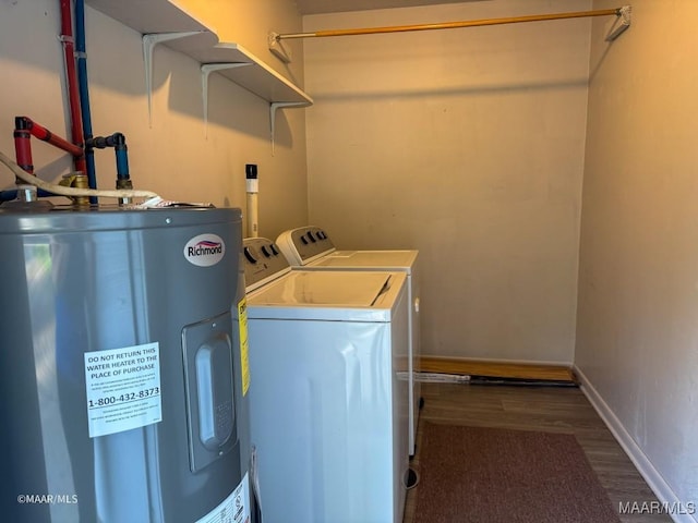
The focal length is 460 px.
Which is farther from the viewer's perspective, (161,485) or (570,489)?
(570,489)

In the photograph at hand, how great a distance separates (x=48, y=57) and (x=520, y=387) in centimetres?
288

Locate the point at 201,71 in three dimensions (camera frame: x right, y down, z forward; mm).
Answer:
(-566, -729, 1780)

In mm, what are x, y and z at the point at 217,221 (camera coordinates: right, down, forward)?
(-222, -67, 785)

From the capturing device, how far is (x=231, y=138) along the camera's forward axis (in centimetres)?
206

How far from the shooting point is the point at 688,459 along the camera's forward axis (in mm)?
1655

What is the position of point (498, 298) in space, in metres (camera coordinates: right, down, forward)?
(1.04, 0.25, 3.21)

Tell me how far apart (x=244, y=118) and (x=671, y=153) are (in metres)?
1.81

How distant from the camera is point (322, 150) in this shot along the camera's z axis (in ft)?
10.8

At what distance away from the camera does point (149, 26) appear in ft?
4.54

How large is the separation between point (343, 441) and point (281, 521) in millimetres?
354

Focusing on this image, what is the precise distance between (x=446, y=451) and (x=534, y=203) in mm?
1729

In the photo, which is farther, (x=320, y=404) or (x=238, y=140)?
(x=238, y=140)

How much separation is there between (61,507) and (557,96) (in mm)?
3199

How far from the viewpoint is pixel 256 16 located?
2299 millimetres

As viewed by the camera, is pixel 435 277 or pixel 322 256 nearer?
pixel 322 256

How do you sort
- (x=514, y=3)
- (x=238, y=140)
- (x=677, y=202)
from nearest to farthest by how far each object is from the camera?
(x=677, y=202)
(x=238, y=140)
(x=514, y=3)

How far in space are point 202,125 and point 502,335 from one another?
2.41 m

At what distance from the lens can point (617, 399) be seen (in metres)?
2.34

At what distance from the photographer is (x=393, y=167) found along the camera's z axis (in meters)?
3.22

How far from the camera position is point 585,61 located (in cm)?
290

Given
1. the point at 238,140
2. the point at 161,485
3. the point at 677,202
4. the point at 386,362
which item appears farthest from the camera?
the point at 238,140

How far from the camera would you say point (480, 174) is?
3.12 metres
